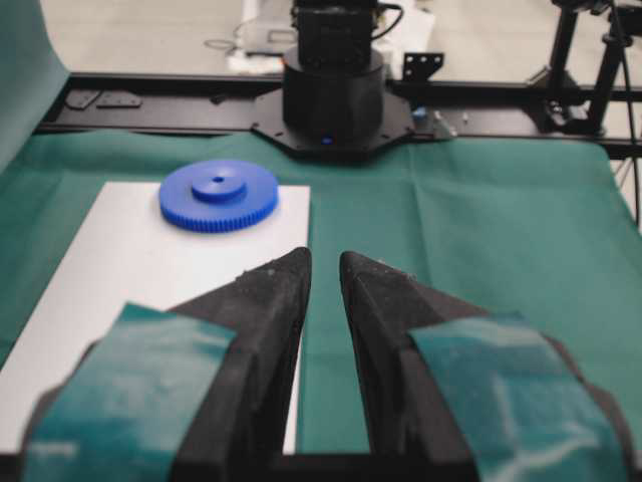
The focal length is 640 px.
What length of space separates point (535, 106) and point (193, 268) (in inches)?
22.91

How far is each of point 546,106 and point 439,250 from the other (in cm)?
38.5

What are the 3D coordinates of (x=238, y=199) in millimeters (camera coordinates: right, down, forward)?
(-74, -39, 660)

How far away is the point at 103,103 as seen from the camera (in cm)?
92.9

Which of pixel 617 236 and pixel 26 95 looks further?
pixel 26 95

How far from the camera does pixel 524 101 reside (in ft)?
3.04

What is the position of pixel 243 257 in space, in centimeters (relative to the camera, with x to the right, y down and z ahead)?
(-6.3, 2.0, 60.7)

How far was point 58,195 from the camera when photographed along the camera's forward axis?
0.71 meters

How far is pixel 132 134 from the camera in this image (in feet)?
2.70

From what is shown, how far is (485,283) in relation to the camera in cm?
58.0

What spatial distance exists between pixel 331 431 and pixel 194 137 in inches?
19.52

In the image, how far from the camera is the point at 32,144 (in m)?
0.80

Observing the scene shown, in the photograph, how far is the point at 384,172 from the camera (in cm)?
74.8

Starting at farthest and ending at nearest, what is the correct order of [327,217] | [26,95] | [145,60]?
1. [145,60]
2. [26,95]
3. [327,217]

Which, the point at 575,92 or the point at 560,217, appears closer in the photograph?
the point at 560,217

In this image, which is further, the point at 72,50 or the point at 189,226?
the point at 72,50

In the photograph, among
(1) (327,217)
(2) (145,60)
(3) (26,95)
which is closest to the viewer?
(1) (327,217)

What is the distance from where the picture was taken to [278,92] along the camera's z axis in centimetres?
90.2

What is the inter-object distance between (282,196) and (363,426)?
0.32 meters

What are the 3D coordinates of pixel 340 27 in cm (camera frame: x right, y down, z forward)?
(3.5, -23.8, 72.7)

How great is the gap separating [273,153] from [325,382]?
37.5 cm

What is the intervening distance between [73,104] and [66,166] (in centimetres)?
19.5

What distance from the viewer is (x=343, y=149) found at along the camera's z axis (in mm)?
757
